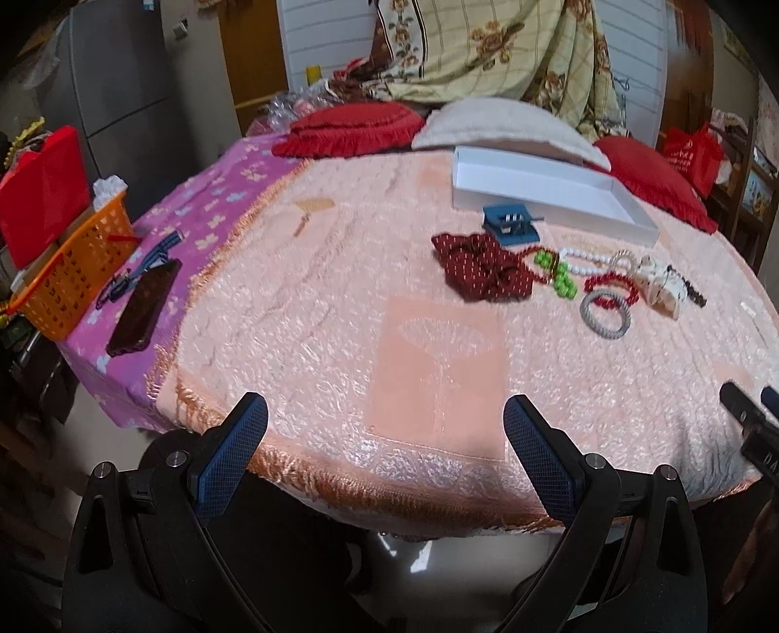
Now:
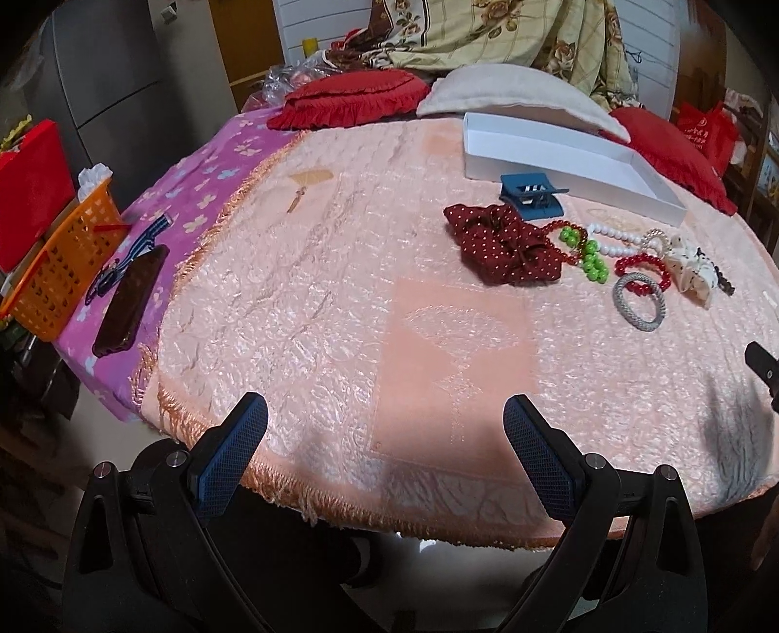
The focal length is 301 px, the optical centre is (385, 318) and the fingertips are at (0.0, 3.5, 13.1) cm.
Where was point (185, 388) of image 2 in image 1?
[203, 381]
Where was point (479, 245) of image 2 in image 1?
[460, 268]
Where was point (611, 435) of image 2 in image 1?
[576, 425]
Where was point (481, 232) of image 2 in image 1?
[462, 257]
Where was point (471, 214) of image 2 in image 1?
[454, 242]
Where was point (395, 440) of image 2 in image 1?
[387, 425]
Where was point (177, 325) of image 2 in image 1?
[195, 328]
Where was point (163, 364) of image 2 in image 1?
[182, 361]
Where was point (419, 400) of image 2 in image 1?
[407, 392]
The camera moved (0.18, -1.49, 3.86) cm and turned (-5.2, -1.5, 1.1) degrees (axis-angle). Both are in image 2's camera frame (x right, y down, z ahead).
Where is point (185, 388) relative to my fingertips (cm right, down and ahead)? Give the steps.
Same point in image 1: (203, 381)
Lens distortion: noticeable, but triangulation still works here
Without the rotation = (203, 381) rotated by (5.2, 1.5, -1.1) degrees = (217, 355)
Parallax in y = 355 - 388 = -33 px
Pixels from centre = 355 - 318 = 37 px
Depth = (focal length * move down - pixels from centre * move ahead) / parallax = (301 * (-1.49) - 37 * 3.86) / (-33) = (-448.49 - 142.82) / (-33) = -591.31 / (-33) = 17.9 cm
Right of the camera ~ -14.6 cm
Down from the camera ~ 5.1 cm
From the fingertips = (right, down, depth) - fingertips = (-14.6, 5.1, 17.9) - (0.0, 3.5, 13.1) = (-14.6, 1.6, 4.8) cm
Between the fingers? no
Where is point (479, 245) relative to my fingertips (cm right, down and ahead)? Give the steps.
Same point in image 1: (460, 268)
Lens distortion: too large to triangulate
Depth by eye ~ 21.3 cm
Right of the camera ~ 7.1 cm
Down from the camera ~ -5.5 cm
From the fingertips = (right, down, depth) - fingertips = (7.1, -5.5, 21.3) - (0.0, 3.5, 13.1) = (7.1, -9.0, 8.2) cm
Between the fingers? no
